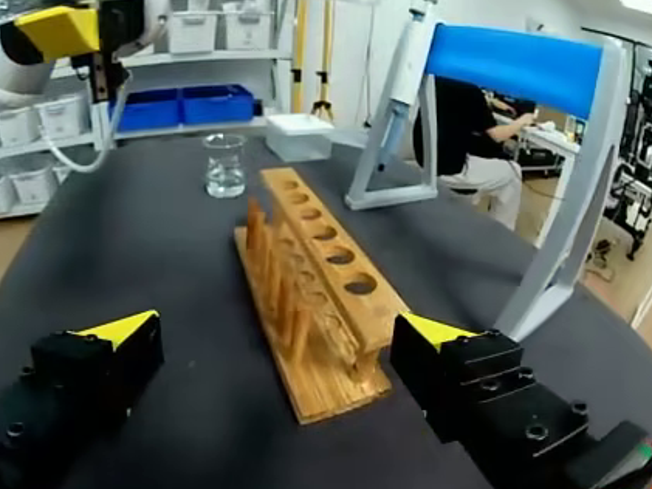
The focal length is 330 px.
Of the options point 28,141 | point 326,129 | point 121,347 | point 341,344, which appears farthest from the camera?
point 28,141

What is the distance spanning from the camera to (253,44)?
1.562 metres

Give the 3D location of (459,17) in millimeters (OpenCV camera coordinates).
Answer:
(1438, -2168, 2491)

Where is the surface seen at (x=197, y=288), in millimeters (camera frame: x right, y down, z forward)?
(-124, 46, 302)

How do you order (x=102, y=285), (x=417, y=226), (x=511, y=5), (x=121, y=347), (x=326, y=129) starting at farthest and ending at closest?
(x=511, y=5), (x=326, y=129), (x=417, y=226), (x=102, y=285), (x=121, y=347)

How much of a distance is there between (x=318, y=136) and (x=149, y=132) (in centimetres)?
140.5

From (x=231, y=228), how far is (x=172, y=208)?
4.12 inches

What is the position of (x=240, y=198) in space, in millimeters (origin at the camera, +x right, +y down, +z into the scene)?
(-125, -67, 467)

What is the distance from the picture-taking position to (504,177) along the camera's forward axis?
155.8cm

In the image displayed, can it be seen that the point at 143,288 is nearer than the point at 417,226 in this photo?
Yes

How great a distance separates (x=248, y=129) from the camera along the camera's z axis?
214.3 cm

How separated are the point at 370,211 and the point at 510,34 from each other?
0.304m

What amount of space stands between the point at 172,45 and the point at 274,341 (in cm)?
173.5

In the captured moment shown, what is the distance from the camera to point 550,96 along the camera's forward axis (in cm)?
21.1

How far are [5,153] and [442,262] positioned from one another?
7.471 ft

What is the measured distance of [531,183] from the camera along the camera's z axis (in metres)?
2.904

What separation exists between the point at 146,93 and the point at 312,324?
87.38 inches

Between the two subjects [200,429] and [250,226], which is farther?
[250,226]

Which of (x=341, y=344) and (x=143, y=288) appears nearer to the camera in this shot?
(x=341, y=344)

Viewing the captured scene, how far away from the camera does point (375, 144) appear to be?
0.422 meters

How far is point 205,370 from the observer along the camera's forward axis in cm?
22.7

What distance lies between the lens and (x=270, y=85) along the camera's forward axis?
2.216 m

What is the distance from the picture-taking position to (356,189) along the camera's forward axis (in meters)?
0.457
